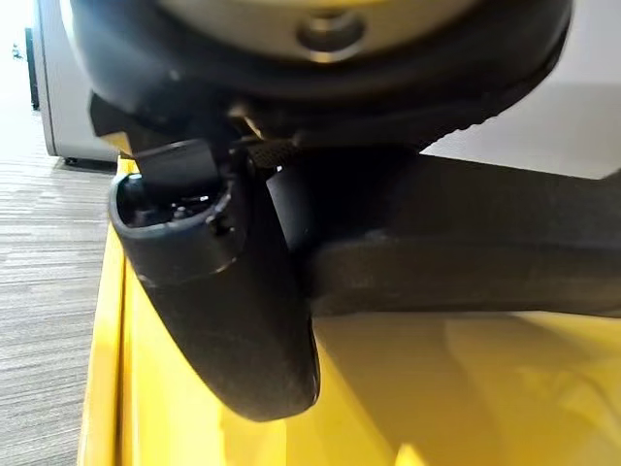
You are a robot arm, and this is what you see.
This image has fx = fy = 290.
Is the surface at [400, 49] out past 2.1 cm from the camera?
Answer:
yes
